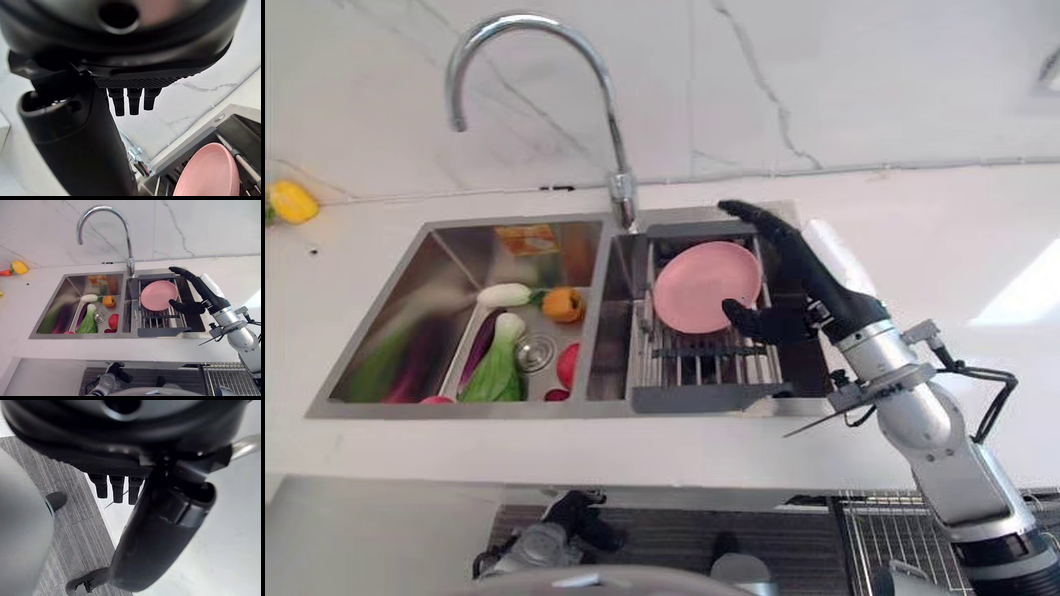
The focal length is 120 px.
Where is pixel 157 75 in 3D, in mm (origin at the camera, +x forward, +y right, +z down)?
(74, 16, -16)

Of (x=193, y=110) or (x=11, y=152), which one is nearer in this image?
(x=193, y=110)

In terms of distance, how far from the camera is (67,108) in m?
0.056

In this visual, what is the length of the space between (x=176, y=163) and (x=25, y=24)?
0.442 metres

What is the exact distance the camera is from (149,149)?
1.879 ft

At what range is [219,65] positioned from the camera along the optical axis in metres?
0.431

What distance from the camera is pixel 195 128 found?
1.572 feet

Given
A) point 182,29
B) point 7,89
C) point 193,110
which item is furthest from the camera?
point 7,89

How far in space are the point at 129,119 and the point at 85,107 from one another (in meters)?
0.533

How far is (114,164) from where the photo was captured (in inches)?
2.90

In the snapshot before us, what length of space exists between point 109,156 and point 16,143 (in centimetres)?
99.0

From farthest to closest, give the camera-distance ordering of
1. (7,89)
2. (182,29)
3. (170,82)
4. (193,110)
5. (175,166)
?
1. (7,89)
2. (193,110)
3. (175,166)
4. (170,82)
5. (182,29)

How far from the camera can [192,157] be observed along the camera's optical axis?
304 mm

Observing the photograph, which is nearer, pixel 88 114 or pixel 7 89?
pixel 88 114

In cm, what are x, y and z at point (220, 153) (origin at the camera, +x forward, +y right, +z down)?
(23.3, 16.9, 9.5)

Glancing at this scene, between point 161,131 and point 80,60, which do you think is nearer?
point 80,60

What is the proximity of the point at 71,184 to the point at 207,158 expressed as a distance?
0.944 ft

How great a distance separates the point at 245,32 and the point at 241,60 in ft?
0.282

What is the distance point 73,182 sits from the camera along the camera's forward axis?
2.59 inches

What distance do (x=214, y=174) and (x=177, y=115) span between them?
0.289 meters

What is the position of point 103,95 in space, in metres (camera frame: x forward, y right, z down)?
(0.070, -0.016, -0.004)

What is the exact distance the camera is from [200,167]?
275 millimetres

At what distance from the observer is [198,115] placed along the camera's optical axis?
0.481 metres
